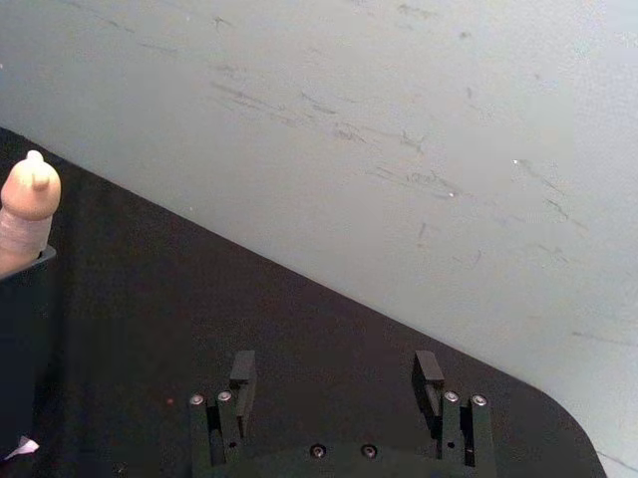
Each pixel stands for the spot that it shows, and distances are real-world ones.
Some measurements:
The distance from the point at x=215, y=80 to the point at x=148, y=19 is 3.7 inches.
The distance separating the point at x=227, y=173 and the point at x=241, y=297 is roughly 5.7 inches.
A straight line from the point at x=257, y=233 to the point at x=355, y=73 would be 8.0 inches long.
Looking through the camera, the point at x=241, y=297 is about 15.3 inches away.
